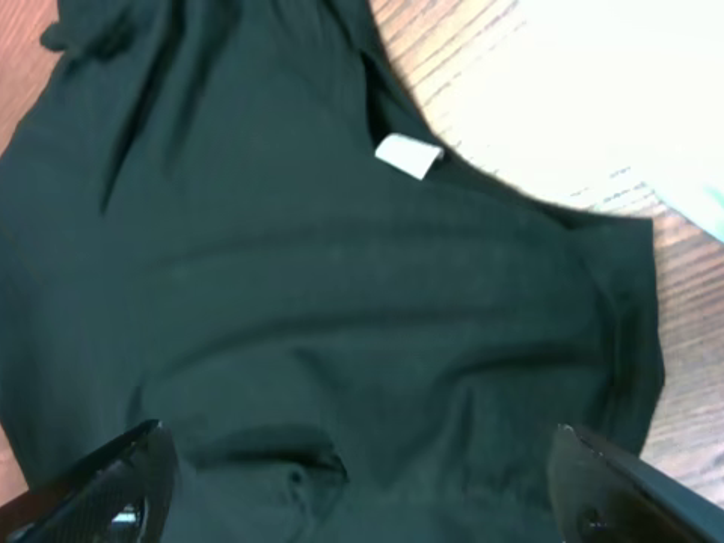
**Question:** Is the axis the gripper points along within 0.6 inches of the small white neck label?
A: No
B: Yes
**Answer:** A: No

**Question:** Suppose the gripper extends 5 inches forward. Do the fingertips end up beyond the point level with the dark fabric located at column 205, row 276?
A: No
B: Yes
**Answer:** A: No

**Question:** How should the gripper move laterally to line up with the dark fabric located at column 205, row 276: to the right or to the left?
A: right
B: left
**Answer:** B: left

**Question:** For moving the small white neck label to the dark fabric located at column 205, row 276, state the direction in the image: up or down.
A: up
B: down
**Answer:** B: down

